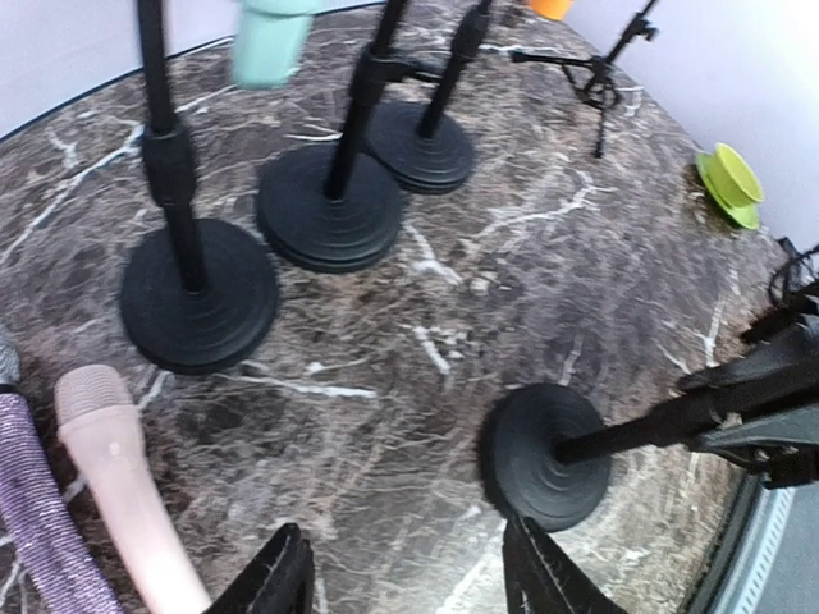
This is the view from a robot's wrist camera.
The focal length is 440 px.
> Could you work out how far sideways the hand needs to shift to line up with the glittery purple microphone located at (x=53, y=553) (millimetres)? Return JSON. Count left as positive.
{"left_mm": 182}
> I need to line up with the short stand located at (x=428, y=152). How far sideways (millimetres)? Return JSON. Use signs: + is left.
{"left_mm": -21}
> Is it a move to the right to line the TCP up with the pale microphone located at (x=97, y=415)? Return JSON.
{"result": false}
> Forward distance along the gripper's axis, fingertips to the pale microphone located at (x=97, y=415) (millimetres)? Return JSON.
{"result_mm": 83}
